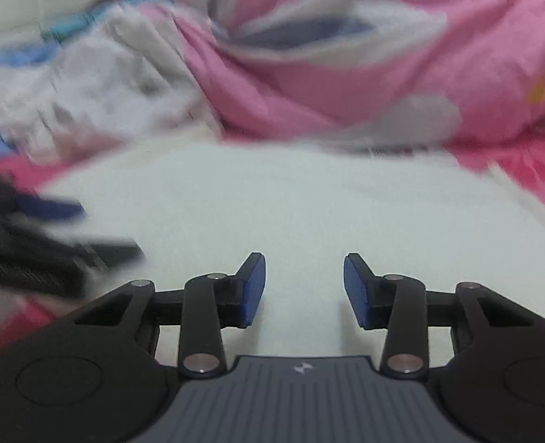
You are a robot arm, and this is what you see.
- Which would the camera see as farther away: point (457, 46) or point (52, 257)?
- point (457, 46)
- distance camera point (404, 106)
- approximately 15.2 inches
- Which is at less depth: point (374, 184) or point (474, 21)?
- point (374, 184)
